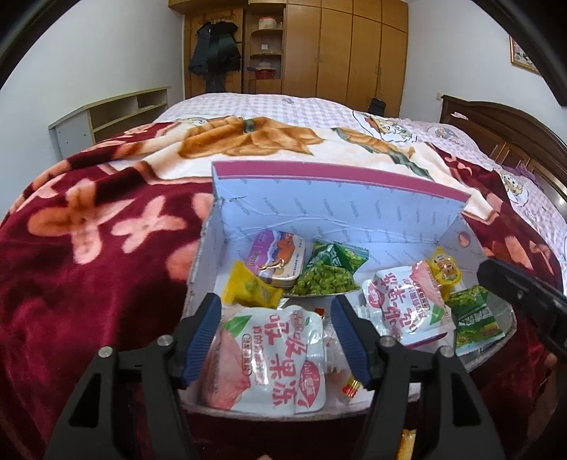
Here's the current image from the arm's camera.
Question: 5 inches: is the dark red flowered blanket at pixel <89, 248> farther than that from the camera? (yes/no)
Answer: yes

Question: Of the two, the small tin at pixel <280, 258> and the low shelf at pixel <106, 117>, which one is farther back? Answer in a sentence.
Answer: Ranking the small tin at pixel <280, 258> and the low shelf at pixel <106, 117> by depth, the farther comes out as the low shelf.

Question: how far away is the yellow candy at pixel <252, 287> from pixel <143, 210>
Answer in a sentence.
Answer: Pixel <143, 210> and the yellow candy at pixel <252, 287> sit about 7.6 inches from each other.

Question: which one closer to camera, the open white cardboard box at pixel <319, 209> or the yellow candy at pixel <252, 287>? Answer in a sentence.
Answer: Between the open white cardboard box at pixel <319, 209> and the yellow candy at pixel <252, 287>, the one that comes first in depth is the yellow candy.

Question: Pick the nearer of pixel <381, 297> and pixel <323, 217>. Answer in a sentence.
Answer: The nearer to the camera, of pixel <381, 297> and pixel <323, 217>, is pixel <381, 297>.

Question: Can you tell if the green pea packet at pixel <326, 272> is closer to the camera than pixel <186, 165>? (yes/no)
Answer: yes

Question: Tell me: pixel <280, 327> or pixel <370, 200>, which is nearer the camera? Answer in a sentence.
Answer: Pixel <280, 327> and pixel <370, 200> differ in depth, and the closer of them is pixel <280, 327>.

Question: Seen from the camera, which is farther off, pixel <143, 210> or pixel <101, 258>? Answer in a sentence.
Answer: Given pixel <143, 210> and pixel <101, 258>, the farther one from the lens is pixel <143, 210>.

